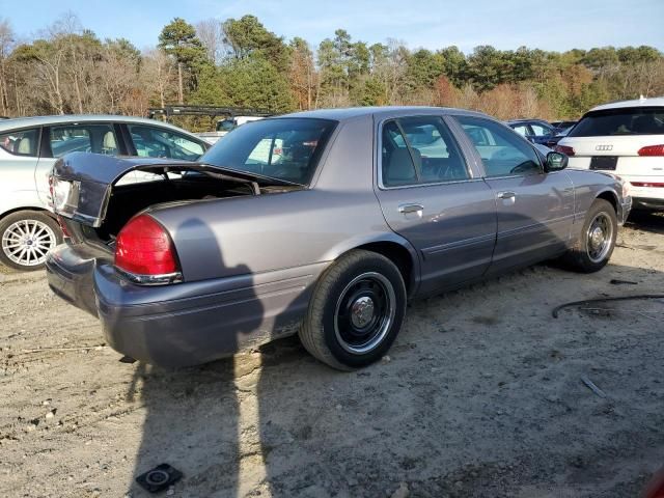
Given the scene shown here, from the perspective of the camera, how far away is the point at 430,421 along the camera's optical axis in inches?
107

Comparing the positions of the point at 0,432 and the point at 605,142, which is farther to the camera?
the point at 605,142

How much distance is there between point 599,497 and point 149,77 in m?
39.1

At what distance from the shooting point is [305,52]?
47156mm

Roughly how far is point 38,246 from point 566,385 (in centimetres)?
517

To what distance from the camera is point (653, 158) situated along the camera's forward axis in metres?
6.00

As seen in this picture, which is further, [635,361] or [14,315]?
[14,315]

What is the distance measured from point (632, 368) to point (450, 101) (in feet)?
133

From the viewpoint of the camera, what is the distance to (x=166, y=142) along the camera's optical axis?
20.2 feet

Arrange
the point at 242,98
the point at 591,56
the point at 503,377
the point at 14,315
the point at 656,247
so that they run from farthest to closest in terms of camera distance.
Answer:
the point at 591,56
the point at 242,98
the point at 656,247
the point at 14,315
the point at 503,377

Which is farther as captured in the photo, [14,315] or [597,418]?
[14,315]

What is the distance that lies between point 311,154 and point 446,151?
115 centimetres

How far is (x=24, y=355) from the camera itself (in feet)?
11.5

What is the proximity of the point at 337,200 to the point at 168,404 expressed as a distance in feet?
4.86

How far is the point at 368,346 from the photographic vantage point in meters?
3.29

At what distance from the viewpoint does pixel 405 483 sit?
7.37 feet

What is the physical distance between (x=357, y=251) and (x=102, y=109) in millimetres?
33429

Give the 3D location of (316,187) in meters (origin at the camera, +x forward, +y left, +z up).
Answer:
(2.97, 0.09, 0.35)

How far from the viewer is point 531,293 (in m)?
4.61

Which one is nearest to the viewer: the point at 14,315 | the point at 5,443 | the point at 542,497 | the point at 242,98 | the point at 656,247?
the point at 542,497

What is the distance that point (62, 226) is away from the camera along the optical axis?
11.1ft

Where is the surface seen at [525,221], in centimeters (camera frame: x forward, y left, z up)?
(414, -154, 22)

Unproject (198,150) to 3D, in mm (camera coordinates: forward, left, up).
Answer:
(6441, 1653, 1215)
